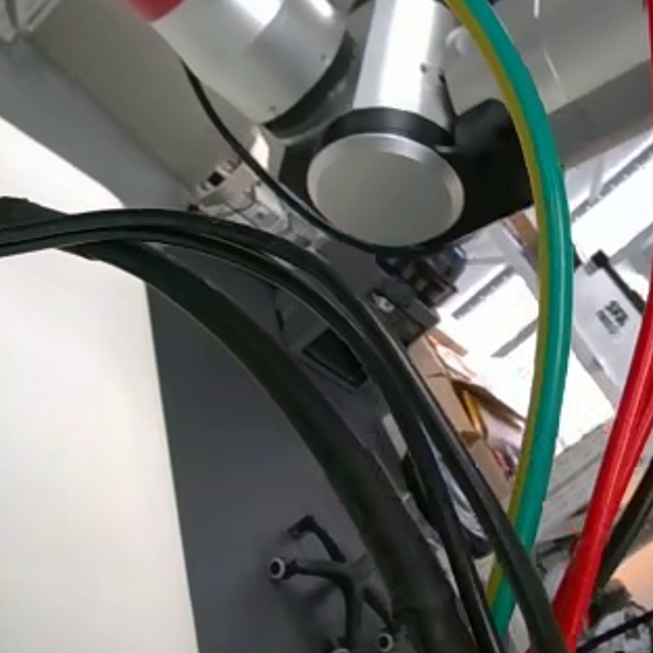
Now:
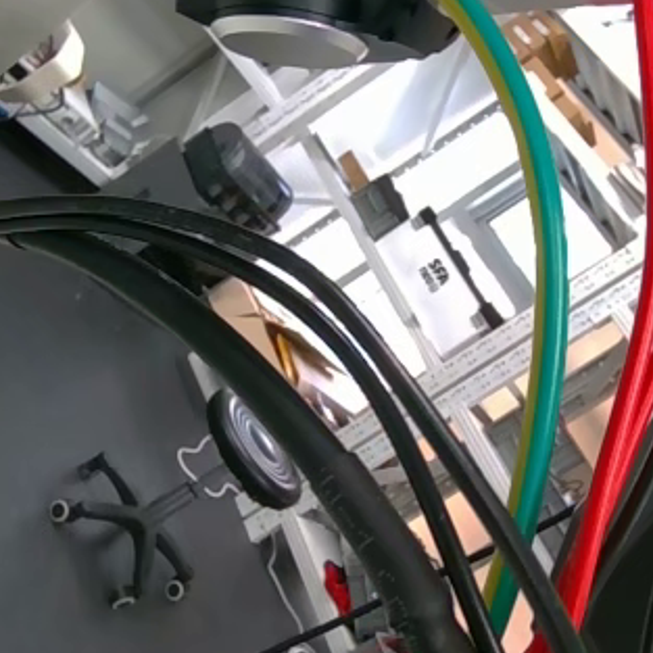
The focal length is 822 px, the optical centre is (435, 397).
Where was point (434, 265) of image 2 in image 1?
[611, 308]
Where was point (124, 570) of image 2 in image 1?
[337, 623]
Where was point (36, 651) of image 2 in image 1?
out of view
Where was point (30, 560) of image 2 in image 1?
[254, 614]
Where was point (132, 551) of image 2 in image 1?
[343, 605]
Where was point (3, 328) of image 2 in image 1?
[219, 407]
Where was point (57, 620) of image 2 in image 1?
out of view
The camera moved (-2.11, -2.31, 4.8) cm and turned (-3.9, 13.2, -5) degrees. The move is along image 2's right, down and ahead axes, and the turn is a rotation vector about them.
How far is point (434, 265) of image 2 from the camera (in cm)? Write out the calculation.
Match in image 1: (611, 308)
Lens distortion: small
Without the rotation = (611, 308) rotated by (3.9, -13.2, 5) degrees = (429, 261)
Parallax in x = 429 - 434 = -5 px, too small to triangulate
Estimated depth ≈ 390.3 cm
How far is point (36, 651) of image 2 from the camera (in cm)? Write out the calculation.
Match in image 1: out of view, so can't triangulate
Estimated depth ≈ 156.1 cm
